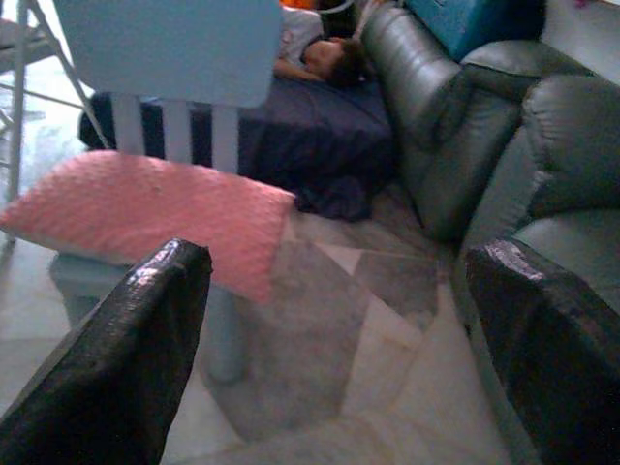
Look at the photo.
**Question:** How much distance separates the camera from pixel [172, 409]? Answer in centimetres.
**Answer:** roughly 7.9 cm

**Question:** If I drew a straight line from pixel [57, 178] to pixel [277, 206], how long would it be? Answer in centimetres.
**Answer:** roughly 35.4 cm

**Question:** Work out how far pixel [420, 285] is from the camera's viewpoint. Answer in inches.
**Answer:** roughly 41.3 in

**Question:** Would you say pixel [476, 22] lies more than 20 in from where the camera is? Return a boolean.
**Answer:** true

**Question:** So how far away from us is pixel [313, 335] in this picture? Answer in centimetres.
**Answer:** roughly 91.3 cm

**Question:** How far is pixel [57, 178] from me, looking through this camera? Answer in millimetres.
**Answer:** roughly 619 mm

